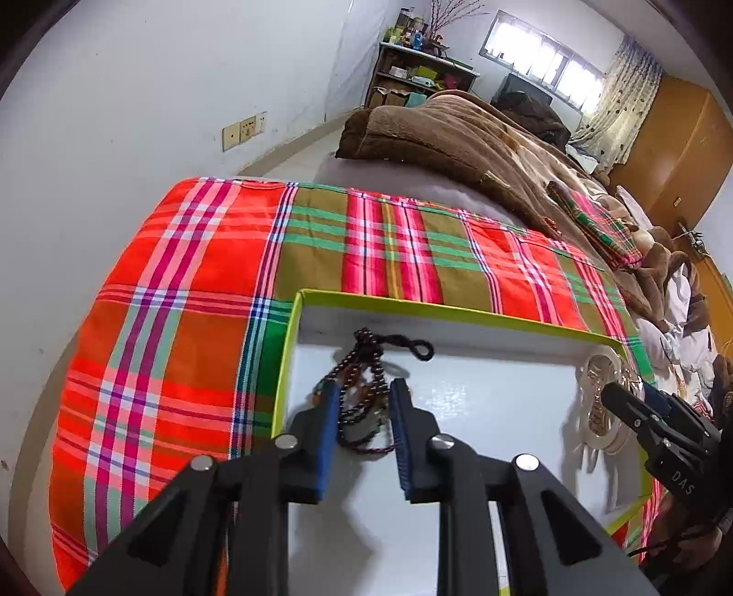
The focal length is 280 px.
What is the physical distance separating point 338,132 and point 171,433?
183.0 centimetres

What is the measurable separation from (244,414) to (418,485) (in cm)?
9.1

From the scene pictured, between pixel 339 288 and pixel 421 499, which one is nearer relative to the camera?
pixel 421 499

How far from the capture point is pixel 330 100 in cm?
124.8

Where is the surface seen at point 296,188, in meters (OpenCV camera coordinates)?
(-0.055, -0.106, 0.214)

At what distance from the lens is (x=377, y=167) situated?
323 mm

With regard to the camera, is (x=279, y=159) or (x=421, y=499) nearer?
(x=421, y=499)

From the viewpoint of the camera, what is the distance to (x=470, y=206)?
0.317 meters

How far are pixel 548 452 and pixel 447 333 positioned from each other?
0.359 feet

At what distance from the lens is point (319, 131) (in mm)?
1317

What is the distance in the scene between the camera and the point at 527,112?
4.556ft

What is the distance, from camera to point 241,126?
2.519 feet

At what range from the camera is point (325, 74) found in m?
1.028

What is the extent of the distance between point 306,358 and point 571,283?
0.297 metres

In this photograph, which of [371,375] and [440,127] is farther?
[440,127]

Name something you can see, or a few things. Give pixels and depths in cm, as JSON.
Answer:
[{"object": "box", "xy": [458, 316], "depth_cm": 14.7}]

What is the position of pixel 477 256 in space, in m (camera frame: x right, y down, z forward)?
(0.096, -0.049, 0.218)

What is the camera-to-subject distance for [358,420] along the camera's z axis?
0.129 meters
